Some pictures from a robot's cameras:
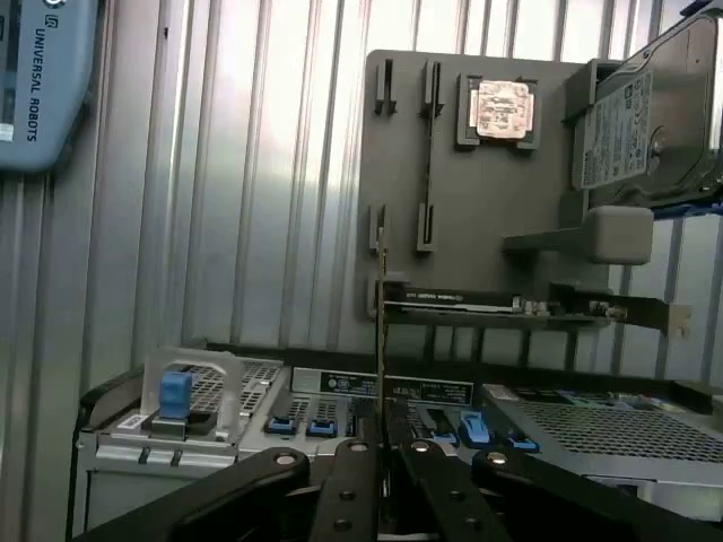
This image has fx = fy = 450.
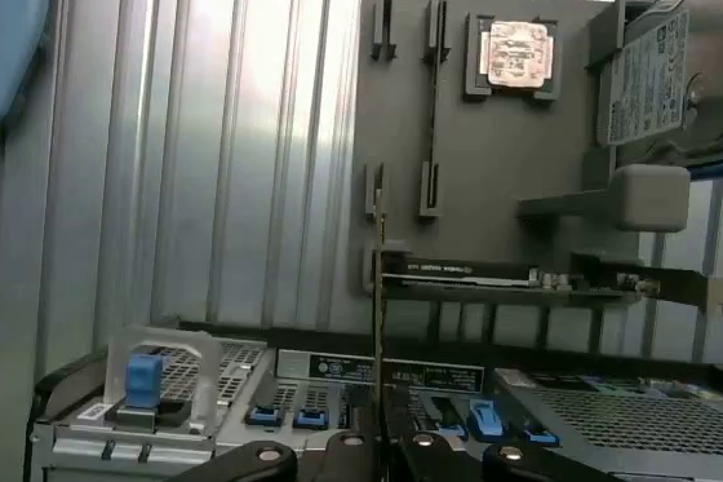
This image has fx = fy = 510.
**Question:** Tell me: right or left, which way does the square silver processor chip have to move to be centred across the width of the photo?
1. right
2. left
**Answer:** 2. left

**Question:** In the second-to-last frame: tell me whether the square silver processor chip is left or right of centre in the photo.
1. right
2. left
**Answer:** 1. right

